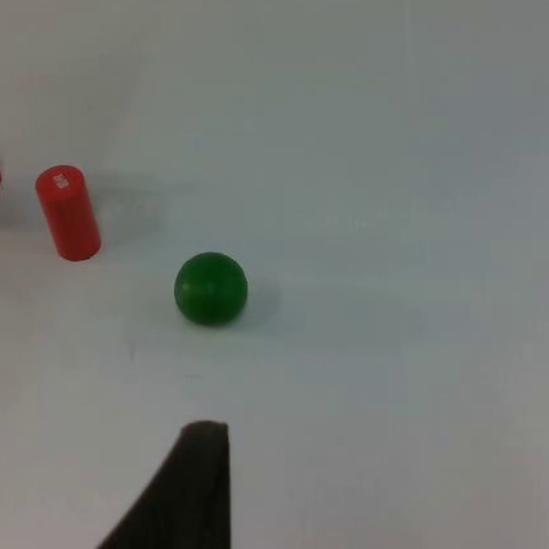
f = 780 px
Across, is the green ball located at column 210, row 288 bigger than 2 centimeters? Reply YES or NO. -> YES
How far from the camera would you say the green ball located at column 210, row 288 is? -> 44.8 centimeters
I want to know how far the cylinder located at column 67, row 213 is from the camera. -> 47.1 centimeters
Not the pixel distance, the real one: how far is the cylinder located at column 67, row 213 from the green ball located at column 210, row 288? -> 10.0 centimeters
